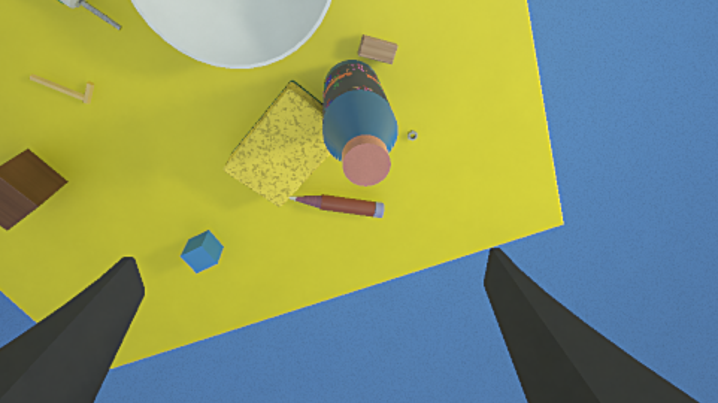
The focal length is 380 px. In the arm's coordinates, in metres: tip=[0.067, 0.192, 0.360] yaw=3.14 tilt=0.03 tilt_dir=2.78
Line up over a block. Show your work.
Block: pixel (376, 50)
Going straight down, the gripper lands at: (322, 62)
Offset right in the picture ≈ 0.051 m
Offset up in the picture ≈ 0.013 m
Picture right, in the arm's axes = (cos(yaw), sin(yaw)) = (cos(3.14), sin(3.14)) = (-1.000, 0.002)
Picture up, in the arm's axes = (-sin(yaw), cos(yaw)) = (-0.002, -1.000)
Move = offset right × picture right + offset up × picture up = 0.051 × (-1.000, 0.002) + 0.013 × (-0.002, -1.000) = (-0.051, -0.013) m
New position = tip + move = (0.067, 0.192) + (-0.051, -0.013) = (0.016, 0.179) m
Distance to move = √((-0.051)² + (-0.013)²) = 0.053 m
Lined up before moving (within 0.02 m)? 0.053 ≥ 0.02, so no
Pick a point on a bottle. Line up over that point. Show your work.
Bottle: pixel (359, 123)
Going straight down, the gripper lands at: (322, 62)
Offset right in the picture ≈ 0.025 m
Offset up in the picture ≈ -0.009 m
Picture right, in the arm's axes = (cos(yaw), sin(yaw)) = (cos(3.14), sin(3.14)) = (-1.000, 0.002)
Picture up, in the arm's axes = (-sin(yaw), cos(yaw)) = (-0.002, -1.000)
Move = offset right × picture right + offset up × picture up = 0.025 × (-1.000, 0.002) + (-0.009) × (-0.002, -1.000) = (-0.025, 0.009) m
New position = tip + move = (0.067, 0.192) + (-0.025, 0.009) = (0.042, 0.201) m
Distance to move = √((-0.025)² + 0.009²) = 0.027 m
Lined up before moving (within 0.02 m)? 0.027 ≥ 0.02, so no
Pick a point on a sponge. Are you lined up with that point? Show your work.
Sponge: pixel (281, 147)
Going straight down, the gripper lands at: (322, 62)
Offset right in the picture ≈ -0.044 m
Offset up in the picture ≈ -0.073 m
Picture right, in the arm's axes = (cos(yaw), sin(yaw)) = (cos(3.14), sin(3.14)) = (-1.000, 0.002)
Picture up, in the arm's axes = (-sin(yaw), cos(yaw)) = (-0.002, -1.000)
Move = offset right × picture right + offset up × picture up = -0.044 × (-1.000, 0.002) + (-0.073) × (-0.002, -1.000) = (0.044, 0.073) m
New position = tip + move = (0.067, 0.192) + (0.044, 0.073) = (0.111, 0.265) m
Distance to move = √(0.044² + 0.073²) = 0.085 m
Lined up (within 0.02 m)? 0.085 ≥ 0.02, so no
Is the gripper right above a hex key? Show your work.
Hex key: pixel (66, 90)
Going straight down, the gripper lands at: (322, 62)
Offset right in the picture ≈ -0.249 m
Offset up in the picture ≈ -0.018 m
Picture right, in the arm's axes = (cos(yaw), sin(yaw)) = (cos(3.14), sin(3.14)) = (-1.000, 0.002)
Picture up, in the arm's axes = (-sin(yaw), cos(yaw)) = (-0.002, -1.000)
Move = offset right × picture right + offset up × picture up = -0.249 × (-1.000, 0.002) + (-0.018) × (-0.002, -1.000) = (0.249, 0.018) m
New position = tip + move = (0.067, 0.192) + (0.249, 0.018) = (0.316, 0.210) m
Distance to move = √(0.249² + 0.018²) = 0.250 m
Lined up (within 0.02 m)? 0.250 ≥ 0.02, so no
